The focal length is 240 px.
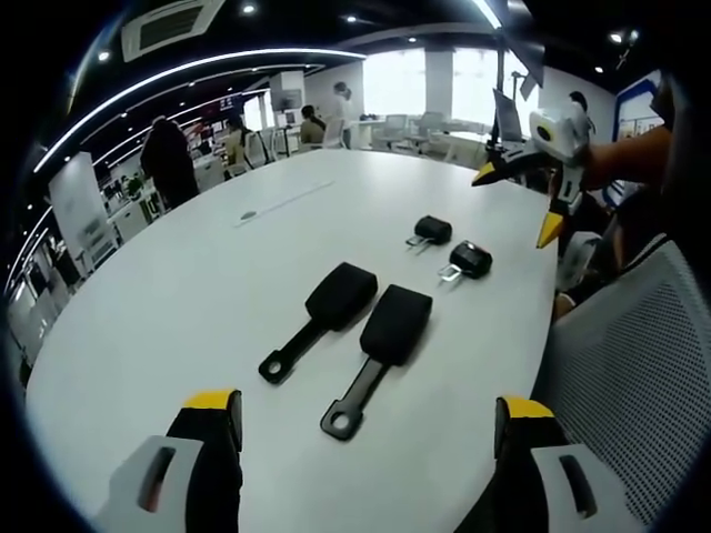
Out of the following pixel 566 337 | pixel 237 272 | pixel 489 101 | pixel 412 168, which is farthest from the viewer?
pixel 489 101

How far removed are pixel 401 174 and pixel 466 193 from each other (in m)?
0.20

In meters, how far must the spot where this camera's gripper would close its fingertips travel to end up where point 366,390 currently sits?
0.09

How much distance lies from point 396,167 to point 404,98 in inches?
150.17

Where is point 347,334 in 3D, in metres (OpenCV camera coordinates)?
(-0.021, 0.052, 0.243)

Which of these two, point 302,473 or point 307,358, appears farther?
point 307,358

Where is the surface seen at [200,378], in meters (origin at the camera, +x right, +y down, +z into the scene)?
(-0.185, 0.103, 0.200)

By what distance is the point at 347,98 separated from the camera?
10.855 ft

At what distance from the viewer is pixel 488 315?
251mm

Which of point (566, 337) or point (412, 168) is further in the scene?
point (412, 168)

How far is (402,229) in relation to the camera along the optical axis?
1.282 ft

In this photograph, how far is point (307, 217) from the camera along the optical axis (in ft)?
1.46

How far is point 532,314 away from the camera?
0.24m

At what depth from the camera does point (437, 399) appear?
0.19 meters

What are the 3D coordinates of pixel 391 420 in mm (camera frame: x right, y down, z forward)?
(21, 115, 177)

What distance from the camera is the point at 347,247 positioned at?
35.9 cm

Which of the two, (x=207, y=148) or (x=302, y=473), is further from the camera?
(x=207, y=148)

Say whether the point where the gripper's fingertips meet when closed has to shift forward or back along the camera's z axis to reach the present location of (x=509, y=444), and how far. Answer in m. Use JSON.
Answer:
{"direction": "back", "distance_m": 0.056}

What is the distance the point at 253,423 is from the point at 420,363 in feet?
0.55

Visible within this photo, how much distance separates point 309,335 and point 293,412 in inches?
3.22

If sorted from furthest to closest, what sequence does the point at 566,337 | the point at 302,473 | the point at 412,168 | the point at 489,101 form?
1. the point at 489,101
2. the point at 412,168
3. the point at 566,337
4. the point at 302,473

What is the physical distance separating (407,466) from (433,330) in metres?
0.14

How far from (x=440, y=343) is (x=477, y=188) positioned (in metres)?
0.51

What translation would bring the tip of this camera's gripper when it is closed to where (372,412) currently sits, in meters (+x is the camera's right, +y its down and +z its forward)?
(0.001, 0.051, 0.067)

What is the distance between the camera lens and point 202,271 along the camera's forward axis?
33.8cm

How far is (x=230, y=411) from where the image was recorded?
0.07m

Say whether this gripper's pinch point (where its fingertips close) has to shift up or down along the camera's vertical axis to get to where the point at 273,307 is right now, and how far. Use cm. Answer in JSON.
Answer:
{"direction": "up", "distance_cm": 3.2}
